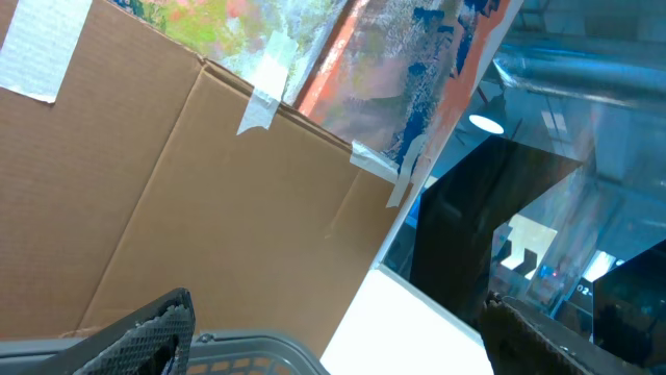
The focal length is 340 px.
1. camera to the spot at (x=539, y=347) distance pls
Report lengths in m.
That's 0.069 meters.
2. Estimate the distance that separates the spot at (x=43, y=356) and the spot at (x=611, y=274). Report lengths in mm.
Looks like 827 millimeters.
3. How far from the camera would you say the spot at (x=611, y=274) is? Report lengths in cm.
That's 60.5 centimeters.
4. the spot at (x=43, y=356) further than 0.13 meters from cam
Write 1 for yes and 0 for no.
1
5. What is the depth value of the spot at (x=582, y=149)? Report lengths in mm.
The depth is 686 millimeters.
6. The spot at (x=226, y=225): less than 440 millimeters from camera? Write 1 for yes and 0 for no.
0
